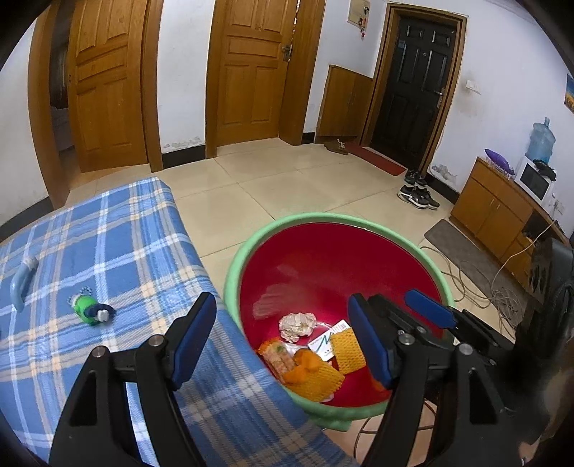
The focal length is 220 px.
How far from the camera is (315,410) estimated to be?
12.5 cm

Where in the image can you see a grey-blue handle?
(22, 284)

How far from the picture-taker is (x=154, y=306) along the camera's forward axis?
145mm

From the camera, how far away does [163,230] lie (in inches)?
8.15

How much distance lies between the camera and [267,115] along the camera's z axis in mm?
1947

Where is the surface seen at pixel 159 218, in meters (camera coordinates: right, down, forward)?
(-0.141, -0.021, 0.219)

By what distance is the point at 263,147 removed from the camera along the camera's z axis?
1.90 m

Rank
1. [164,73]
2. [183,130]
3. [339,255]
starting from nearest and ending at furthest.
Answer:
[339,255]
[164,73]
[183,130]

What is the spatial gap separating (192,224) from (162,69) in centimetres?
107.2

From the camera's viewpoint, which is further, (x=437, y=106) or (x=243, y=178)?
(x=437, y=106)

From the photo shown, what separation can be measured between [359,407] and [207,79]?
1.74 metres

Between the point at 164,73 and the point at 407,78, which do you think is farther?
the point at 407,78

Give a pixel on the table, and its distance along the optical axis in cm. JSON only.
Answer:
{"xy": [118, 252], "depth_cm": 17.7}

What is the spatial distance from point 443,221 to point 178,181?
1980mm

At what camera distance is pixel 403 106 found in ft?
6.29

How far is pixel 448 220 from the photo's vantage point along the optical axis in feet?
4.72

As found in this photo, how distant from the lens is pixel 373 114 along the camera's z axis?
220.8cm

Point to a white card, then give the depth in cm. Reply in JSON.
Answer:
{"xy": [325, 345], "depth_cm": 37.3}

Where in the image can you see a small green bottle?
(88, 311)

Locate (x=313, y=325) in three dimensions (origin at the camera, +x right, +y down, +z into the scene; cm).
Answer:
(5.5, 16.3, 38.5)

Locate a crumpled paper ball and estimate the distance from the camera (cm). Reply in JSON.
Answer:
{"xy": [297, 324], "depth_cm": 37.5}

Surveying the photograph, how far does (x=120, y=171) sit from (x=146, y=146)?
304 millimetres
